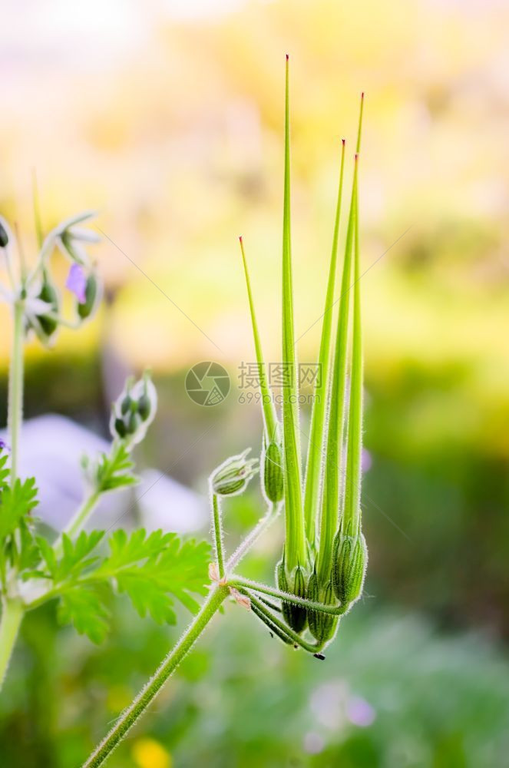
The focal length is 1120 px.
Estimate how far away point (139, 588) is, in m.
0.135
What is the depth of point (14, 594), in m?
0.133
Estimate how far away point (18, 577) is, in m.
0.132
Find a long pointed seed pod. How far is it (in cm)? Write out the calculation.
Pixel: (290, 382)
Edges: (286, 56), (294, 567)
Size in the image = sqrt((294 - 286)^2 + (567 - 56)^2) = 511 px
Real size: about 5.3 cm
Distance = focal length * real size / size in the image = 1120 * 5.3 / 511 = 11.6 cm
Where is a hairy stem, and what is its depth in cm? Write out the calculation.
Pixel: (16, 387)
Edges: (11, 485), (19, 301)
Size in the image = sqrt((19 - 11)^2 + (485 - 301)^2) = 184 px
Real size: about 2.3 cm
Distance = focal length * real size / size in the image = 1120 * 2.3 / 184 = 14.0 cm
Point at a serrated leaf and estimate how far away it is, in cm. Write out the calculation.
Pixel: (156, 571)
Edges: (106, 558), (206, 583)
Size in the image = sqrt((206 - 106)^2 + (583 - 558)^2) = 103 px
Real size: about 1.2 cm
Distance = focal length * real size / size in the image = 1120 * 1.2 / 103 = 13.0 cm
